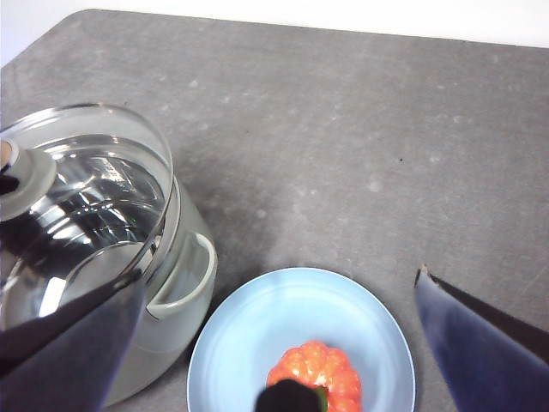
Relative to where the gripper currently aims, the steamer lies 8.5 centimeters left and 10.5 centimeters down.
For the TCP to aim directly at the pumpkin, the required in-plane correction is 2.6 centimeters right and 16.2 centimeters down.
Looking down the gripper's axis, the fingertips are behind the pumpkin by 12.6 centimeters.
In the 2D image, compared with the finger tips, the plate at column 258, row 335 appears lower.
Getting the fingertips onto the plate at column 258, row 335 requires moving 2.2 centimeters left, 18.9 centimeters down and 19.9 centimeters forward.
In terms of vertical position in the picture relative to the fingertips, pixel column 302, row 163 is further up.
